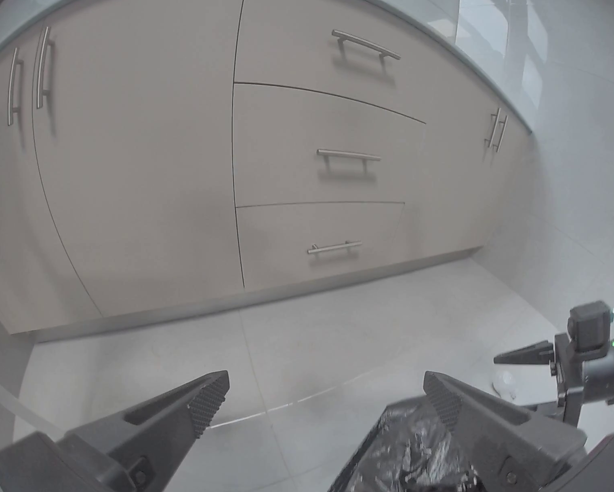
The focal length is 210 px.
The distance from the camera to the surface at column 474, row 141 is 528 mm.
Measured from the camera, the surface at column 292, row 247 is 499 mm away.
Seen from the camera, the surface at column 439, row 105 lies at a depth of 427 mm.
